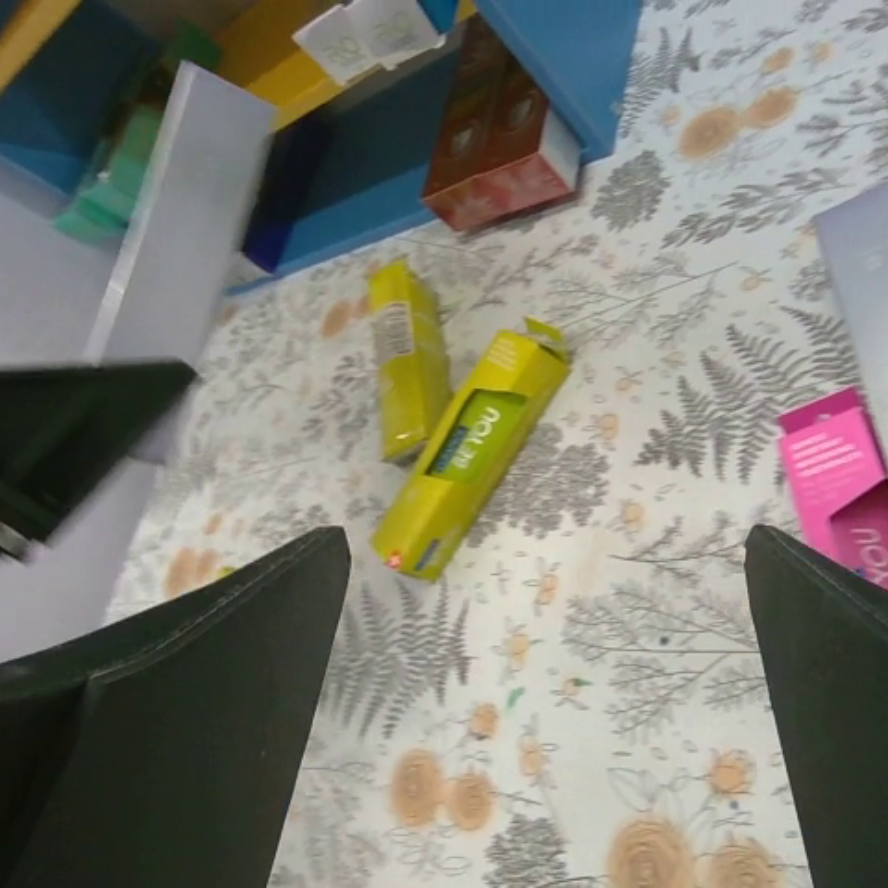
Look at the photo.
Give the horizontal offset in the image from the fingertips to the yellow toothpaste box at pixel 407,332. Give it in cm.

That's 9.9 centimeters left.

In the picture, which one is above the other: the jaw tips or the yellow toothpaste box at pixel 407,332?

The yellow toothpaste box at pixel 407,332 appears above the jaw tips in the picture.

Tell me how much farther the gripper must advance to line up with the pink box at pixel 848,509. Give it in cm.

Looks like 8.5 centimeters.

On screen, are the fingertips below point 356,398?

Yep.

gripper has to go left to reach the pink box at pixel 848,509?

nope

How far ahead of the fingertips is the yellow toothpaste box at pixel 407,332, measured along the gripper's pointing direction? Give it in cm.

About 30.8 centimeters, forward only.

